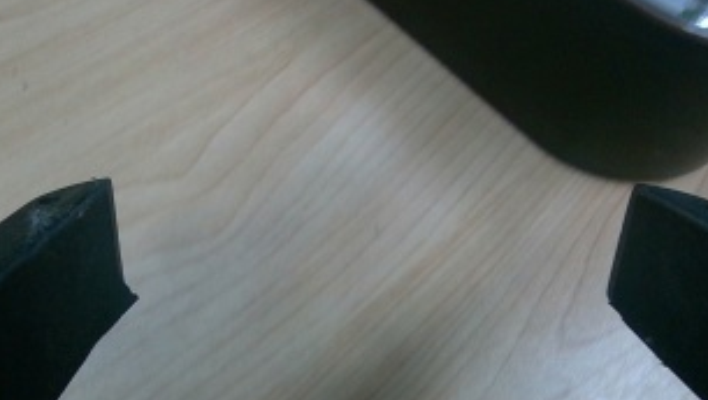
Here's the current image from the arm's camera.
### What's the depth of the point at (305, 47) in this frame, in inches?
7.5

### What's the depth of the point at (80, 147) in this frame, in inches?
6.6

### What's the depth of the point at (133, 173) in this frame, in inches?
6.5

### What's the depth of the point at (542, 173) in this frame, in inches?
6.8

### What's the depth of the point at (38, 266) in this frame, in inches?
2.5

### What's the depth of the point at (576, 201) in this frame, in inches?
6.7

